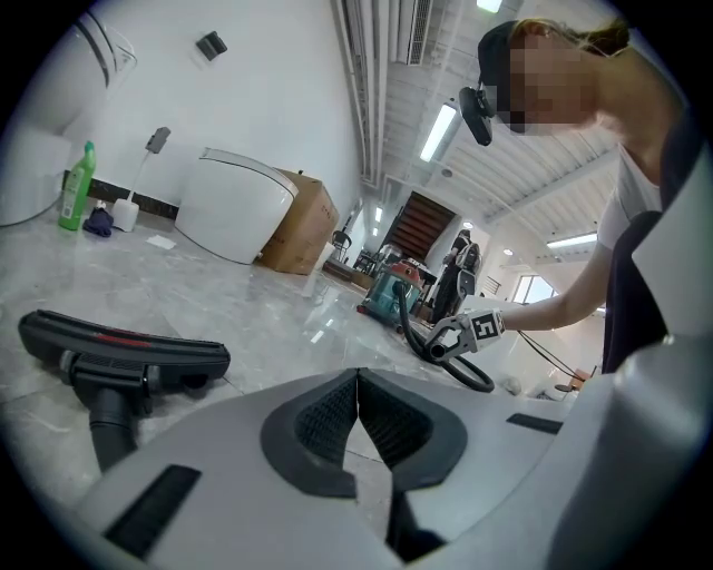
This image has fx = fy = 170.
whats closer to the camera the surface at (238, 327) or the surface at (261, 325) Answer: surface at (238, 327)
Which sits closer to the camera, the surface at (390, 302) or the surface at (438, 205), in this frame? Answer: surface at (390, 302)
Is the surface at (390, 383) or is the surface at (417, 170) the farther one from the camera? Answer: surface at (417, 170)
What's the z-distance of the surface at (379, 408) from the camera? (in cm) Digits only. Answer: 7.9
Could you work out the distance between the surface at (417, 170) and the surface at (238, 327)? (in cm) Digits only. Answer: 421.9
